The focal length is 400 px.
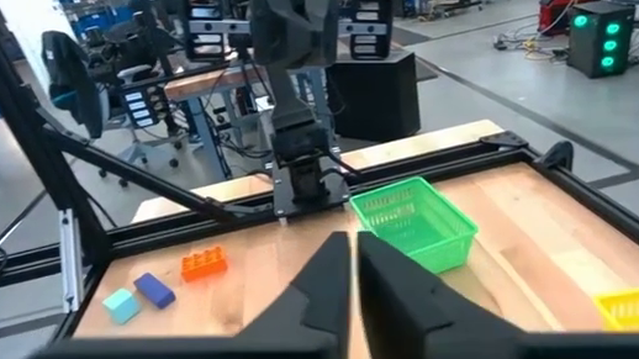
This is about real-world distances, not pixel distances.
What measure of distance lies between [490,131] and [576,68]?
3.08 meters

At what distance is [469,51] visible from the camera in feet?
13.49

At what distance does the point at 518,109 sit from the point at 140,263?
276.1 cm

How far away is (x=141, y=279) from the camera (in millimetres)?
560

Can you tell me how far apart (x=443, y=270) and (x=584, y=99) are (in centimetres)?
283.5

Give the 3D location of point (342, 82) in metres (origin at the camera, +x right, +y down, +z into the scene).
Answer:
(0.147, -0.625, 2.550)

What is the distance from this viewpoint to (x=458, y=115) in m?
2.84

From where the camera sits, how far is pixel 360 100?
8.311ft

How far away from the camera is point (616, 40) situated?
2829 mm

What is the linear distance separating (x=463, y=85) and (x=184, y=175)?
2.32 metres

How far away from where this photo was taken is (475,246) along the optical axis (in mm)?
506

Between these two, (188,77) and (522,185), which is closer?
(522,185)

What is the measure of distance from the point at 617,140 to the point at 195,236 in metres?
2.41

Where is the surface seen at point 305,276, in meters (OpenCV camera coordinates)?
(-0.003, 0.018, 0.076)

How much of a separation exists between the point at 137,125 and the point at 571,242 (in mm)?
1857

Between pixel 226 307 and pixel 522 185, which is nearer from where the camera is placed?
pixel 226 307

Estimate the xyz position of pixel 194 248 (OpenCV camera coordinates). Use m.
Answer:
(-0.196, 0.108, 0.623)

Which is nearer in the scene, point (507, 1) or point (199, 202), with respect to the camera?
point (199, 202)

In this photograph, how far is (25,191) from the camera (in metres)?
3.05

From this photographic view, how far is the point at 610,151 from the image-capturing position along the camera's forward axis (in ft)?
6.85

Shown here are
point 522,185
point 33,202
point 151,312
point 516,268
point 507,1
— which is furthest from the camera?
point 507,1

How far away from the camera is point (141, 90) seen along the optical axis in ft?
5.88

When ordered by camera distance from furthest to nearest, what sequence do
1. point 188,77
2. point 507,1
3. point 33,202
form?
point 507,1
point 33,202
point 188,77
